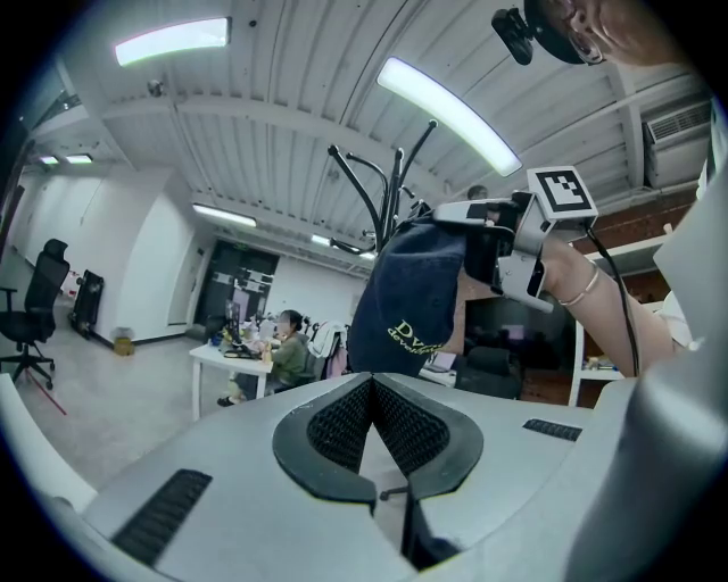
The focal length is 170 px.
Q1. Is the cap @ [411, 298] in excess of 0.4 m from the lens? Write 1 for yes and 0 for no.
A1. 0

Q2. In this picture, how far from the camera is the spot at [479, 335] in m? Roughly is fine.
A2. 1.8 m

Q3. What is the depth value of the spot at [440, 152] in m? Roughly is fine.
A3. 1.4 m

Q4. depth from camera for the spot at [364, 154]
I need it in m. Roughly is fine.
A4. 1.4 m

Q5. How far does the camera sit from the spot at [439, 216] in m? Roughly is fine.
A5. 0.2 m

Q6. The spot at [256, 211] is further than the spot at [390, 164] by how much in m? Roughly is fine.
A6. 1.2 m

Q7. Along the viewing direction, how far away is the spot at [287, 250] in m? Roughly is fine.
A7. 3.9 m

